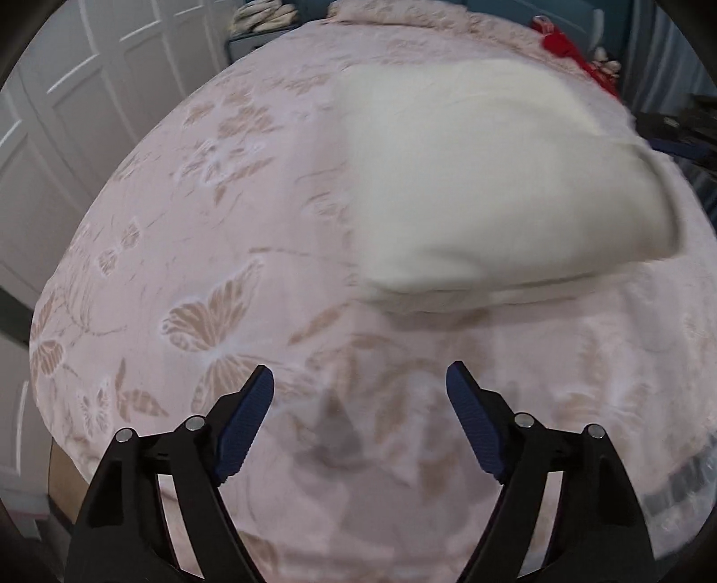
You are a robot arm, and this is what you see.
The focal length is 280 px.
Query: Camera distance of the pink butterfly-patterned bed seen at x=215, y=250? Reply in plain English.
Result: I'd say 211 mm.
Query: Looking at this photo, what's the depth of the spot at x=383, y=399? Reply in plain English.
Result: It's roughly 158 mm from the lens.
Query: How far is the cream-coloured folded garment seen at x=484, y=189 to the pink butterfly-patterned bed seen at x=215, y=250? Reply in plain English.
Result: 207 mm
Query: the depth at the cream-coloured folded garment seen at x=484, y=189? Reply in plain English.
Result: About 126 mm.
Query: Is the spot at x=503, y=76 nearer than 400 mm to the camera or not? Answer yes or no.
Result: yes
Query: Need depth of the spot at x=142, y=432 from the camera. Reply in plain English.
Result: Looks like 134 mm.
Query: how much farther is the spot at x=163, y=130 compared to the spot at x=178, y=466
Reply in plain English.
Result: Around 293 mm, I think.
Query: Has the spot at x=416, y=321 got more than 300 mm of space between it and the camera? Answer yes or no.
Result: no
